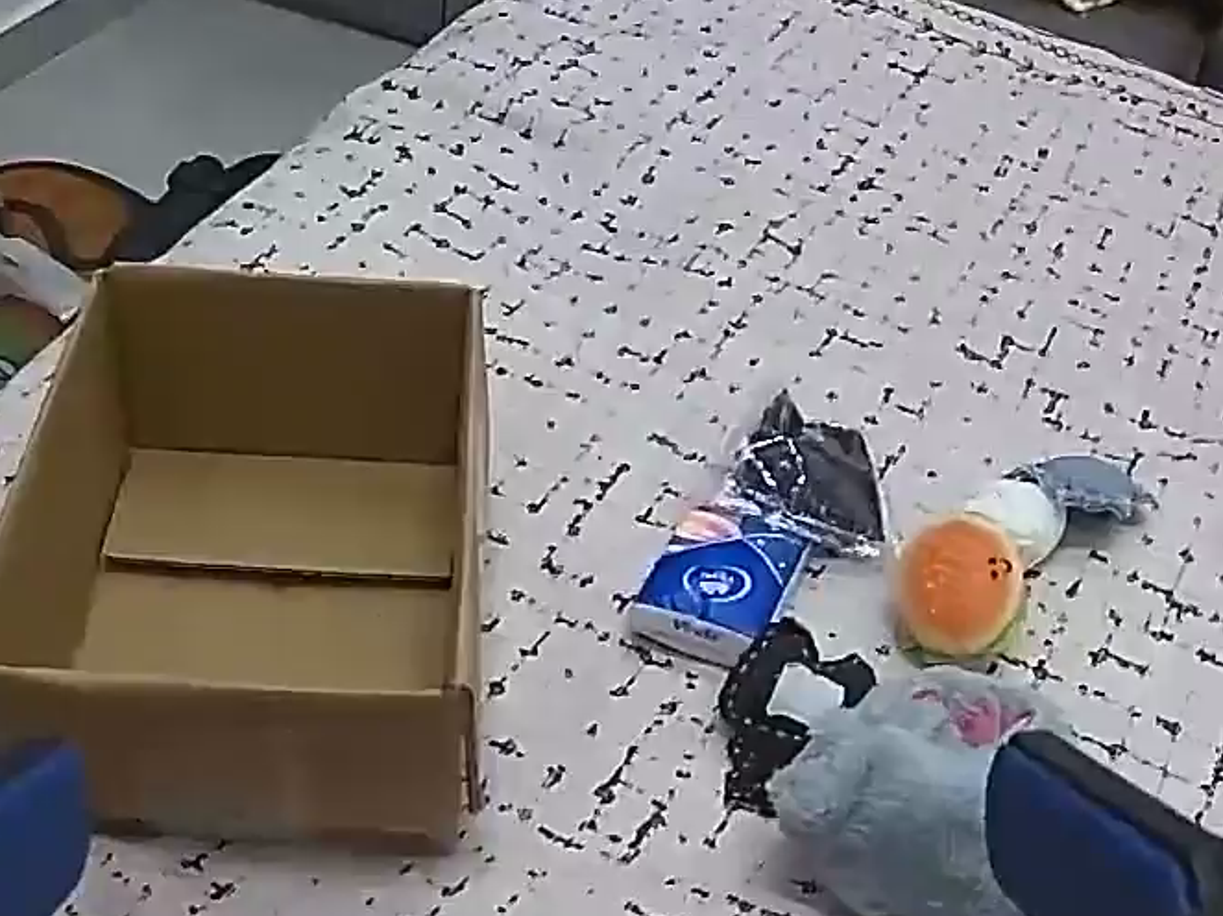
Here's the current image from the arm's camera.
After the wrist spins the camera 360 degrees about its viewing axis, where does the fluffy blue plush appear, right or left?
right
With y measured downward from the top of the image, whose center has the higher y number, the fluffy blue plush or the blue tissue pack?
the fluffy blue plush
Panning which way, left or right, would carry the fluffy blue plush out of view before it ever reaches the centre?
left
If the photo is cropped starting at the upper edge, would the blue tissue pack be removed before the fluffy blue plush?
yes
